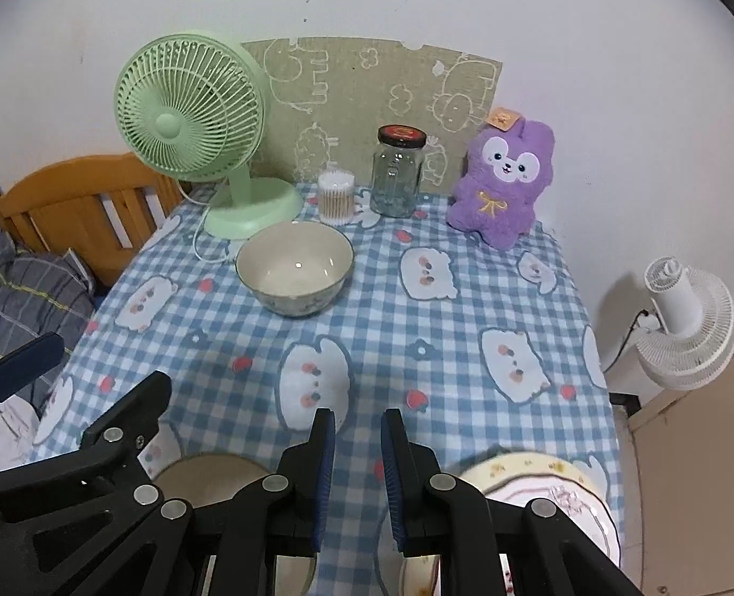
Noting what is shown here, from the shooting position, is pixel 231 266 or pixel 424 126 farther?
pixel 424 126

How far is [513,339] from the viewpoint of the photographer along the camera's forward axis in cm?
37.8

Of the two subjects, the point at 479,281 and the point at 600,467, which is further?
the point at 479,281

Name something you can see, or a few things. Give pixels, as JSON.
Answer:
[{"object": "white floor fan", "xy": [686, 322]}]

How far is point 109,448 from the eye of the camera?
69mm

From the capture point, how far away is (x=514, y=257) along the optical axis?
48.9 centimetres

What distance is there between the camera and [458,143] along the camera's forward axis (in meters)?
0.507

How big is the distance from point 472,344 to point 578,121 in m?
0.441

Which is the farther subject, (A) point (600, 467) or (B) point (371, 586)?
(A) point (600, 467)

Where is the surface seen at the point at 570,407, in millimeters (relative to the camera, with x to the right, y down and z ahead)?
(241, 121, 318)

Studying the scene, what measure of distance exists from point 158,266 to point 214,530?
478mm

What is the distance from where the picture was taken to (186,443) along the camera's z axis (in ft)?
0.867

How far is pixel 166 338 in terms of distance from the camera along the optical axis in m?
0.345

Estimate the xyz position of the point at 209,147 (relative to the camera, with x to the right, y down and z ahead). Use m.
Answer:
(-0.181, -0.183, 0.329)

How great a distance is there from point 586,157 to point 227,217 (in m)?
0.630

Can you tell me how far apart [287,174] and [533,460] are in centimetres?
59.3

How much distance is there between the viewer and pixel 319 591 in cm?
18.7

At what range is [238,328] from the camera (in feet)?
1.177
